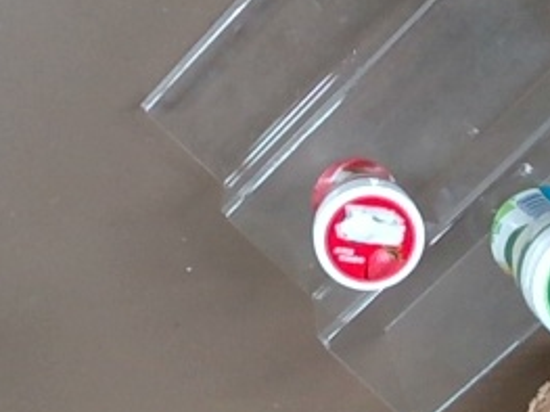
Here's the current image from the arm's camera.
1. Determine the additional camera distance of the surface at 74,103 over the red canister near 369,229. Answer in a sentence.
My estimate is 160 millimetres.
